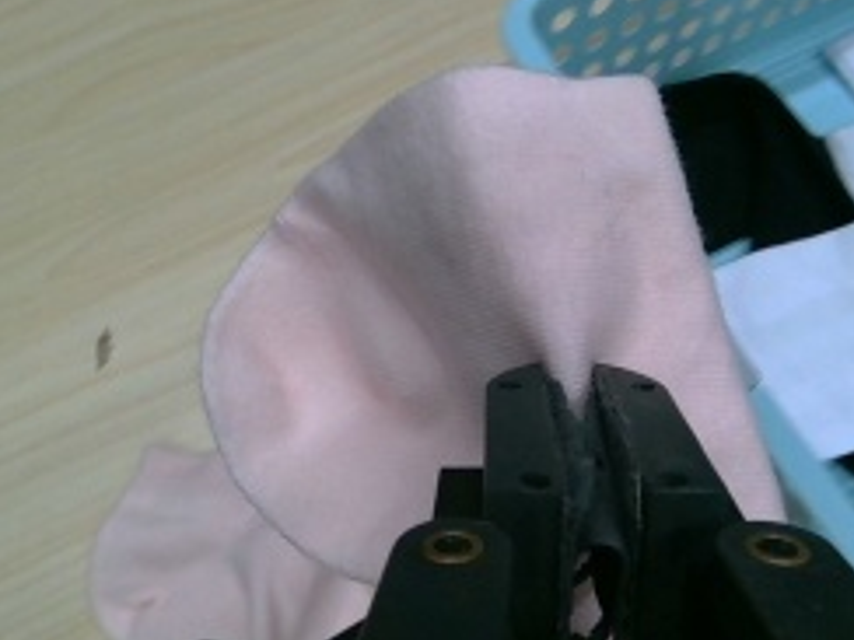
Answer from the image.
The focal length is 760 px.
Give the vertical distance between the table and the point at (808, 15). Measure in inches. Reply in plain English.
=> It's 0.7in up.
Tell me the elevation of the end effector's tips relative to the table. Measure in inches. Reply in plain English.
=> I'd estimate 6.6in.
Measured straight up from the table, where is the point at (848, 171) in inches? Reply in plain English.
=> It's 0.8in up.
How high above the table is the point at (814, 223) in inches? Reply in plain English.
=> It's 0.7in up.
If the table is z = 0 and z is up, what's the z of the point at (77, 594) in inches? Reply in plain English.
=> Its height is 0.0in.
